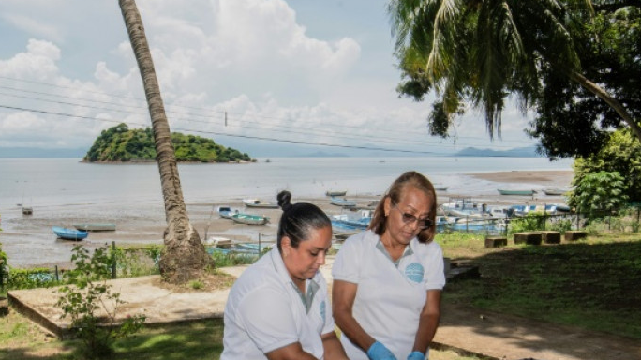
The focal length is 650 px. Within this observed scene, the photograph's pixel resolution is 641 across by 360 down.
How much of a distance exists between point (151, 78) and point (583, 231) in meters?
12.8

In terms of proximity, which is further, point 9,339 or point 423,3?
point 423,3

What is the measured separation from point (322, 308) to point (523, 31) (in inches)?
623

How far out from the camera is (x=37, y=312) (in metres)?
8.16

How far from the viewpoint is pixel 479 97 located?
17741mm

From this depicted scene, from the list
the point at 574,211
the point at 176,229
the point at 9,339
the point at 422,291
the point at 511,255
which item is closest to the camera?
the point at 422,291

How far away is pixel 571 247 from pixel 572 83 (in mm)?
6546

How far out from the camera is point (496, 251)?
49.5 ft

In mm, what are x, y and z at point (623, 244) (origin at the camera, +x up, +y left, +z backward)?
(-1561, -7338, -15888)

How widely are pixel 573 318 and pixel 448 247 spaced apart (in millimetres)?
8079

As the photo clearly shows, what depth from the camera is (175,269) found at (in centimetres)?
1008

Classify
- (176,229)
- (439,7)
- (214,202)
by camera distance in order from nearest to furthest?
(176,229) → (439,7) → (214,202)

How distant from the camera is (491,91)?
1695 centimetres

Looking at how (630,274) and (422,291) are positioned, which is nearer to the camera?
(422,291)

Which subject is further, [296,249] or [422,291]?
[422,291]

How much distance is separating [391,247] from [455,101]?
1439 cm

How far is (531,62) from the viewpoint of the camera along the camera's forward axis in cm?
1781

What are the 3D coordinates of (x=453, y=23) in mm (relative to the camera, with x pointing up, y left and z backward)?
(3838, -3256, -16080)

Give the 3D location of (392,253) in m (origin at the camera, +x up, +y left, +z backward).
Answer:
(-0.39, -0.38, -3.46)

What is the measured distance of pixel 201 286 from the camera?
9.90 meters

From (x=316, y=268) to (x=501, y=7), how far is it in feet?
50.6

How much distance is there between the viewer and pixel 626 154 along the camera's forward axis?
2641cm

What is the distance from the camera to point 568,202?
26.6 meters
